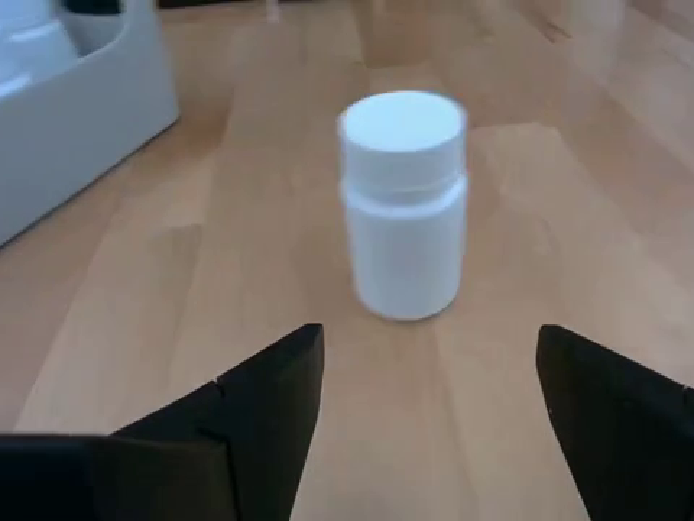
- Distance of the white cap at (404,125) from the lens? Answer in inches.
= 5.2
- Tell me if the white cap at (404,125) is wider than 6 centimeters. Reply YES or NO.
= NO
